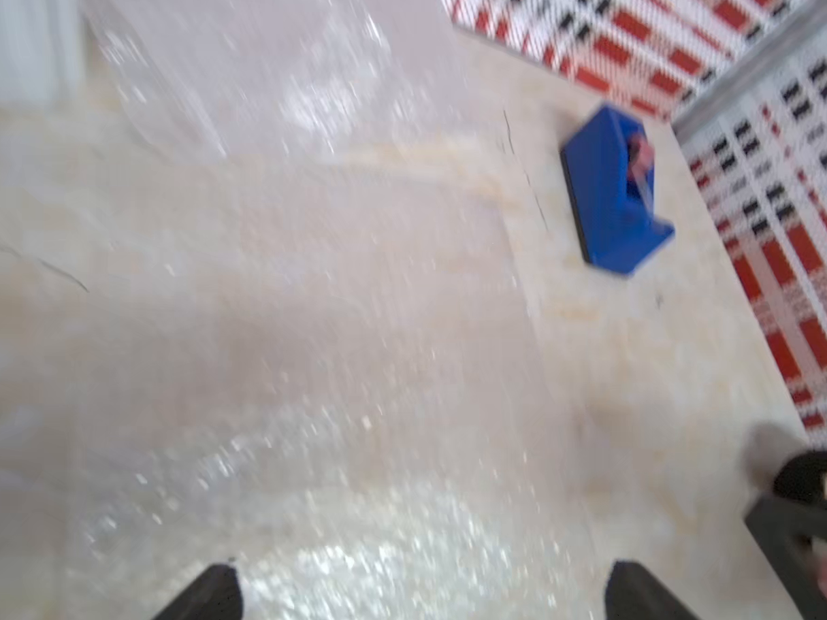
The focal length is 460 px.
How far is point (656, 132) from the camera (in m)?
0.67
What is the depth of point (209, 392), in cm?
24.1
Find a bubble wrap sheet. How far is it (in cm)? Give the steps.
Location: (325, 428)
Opposite edges: (74, 453), (567, 453)
Span in the image = 567 - 74 = 493 px
Actual span ≈ 29.9 cm
Distance from the camera = focal length · actual span / span in the image = 460 · 29.9 / 493 = 27.9 cm
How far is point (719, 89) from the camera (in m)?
0.69
